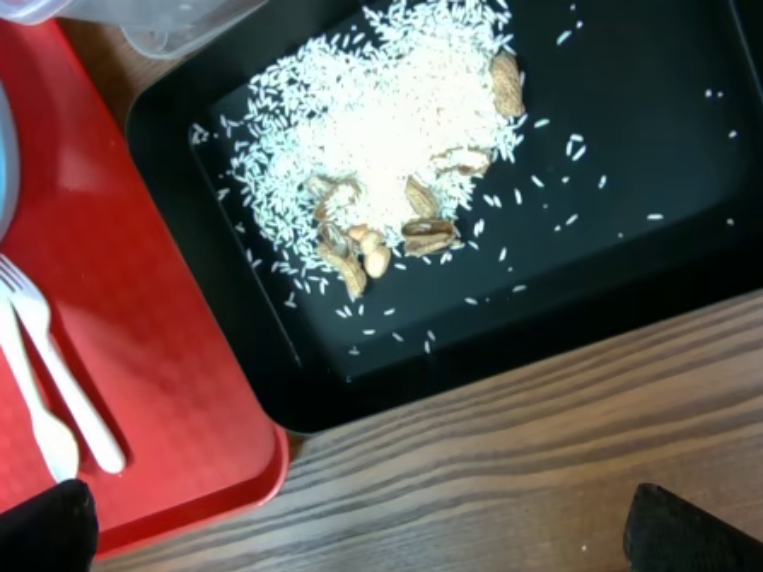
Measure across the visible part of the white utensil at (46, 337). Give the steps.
Actual size ≈ 15.7 cm
Edges: (2, 257), (121, 470)
Apparent size = √((121 - 2)² + (470 - 257)²) = 244 px
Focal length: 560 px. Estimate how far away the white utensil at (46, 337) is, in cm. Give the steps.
Distance = focal length × actual size / apparent size = 560 × 15.7 / 244 = 36.0 cm
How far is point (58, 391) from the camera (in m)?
0.373
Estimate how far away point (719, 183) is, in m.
0.236
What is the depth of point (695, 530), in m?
0.076
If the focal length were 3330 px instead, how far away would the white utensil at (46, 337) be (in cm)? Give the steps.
Distance = focal length × actual size / apparent size = 3330 × 15.7 / 244 = 214.3 cm
